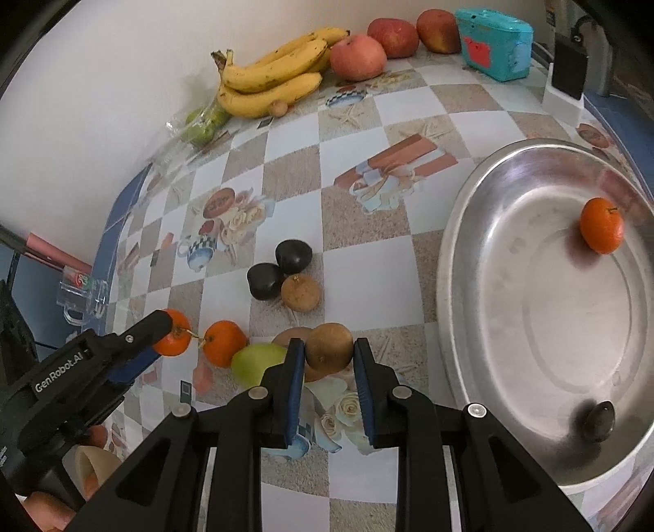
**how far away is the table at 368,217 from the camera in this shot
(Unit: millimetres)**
181 millimetres

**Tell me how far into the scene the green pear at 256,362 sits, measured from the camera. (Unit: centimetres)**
14.4 centimetres

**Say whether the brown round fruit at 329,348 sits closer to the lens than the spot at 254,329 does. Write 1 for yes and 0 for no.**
1

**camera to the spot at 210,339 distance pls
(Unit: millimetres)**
169 millimetres

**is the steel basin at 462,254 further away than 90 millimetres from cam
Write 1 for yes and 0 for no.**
1

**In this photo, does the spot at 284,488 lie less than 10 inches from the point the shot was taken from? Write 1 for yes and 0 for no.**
1

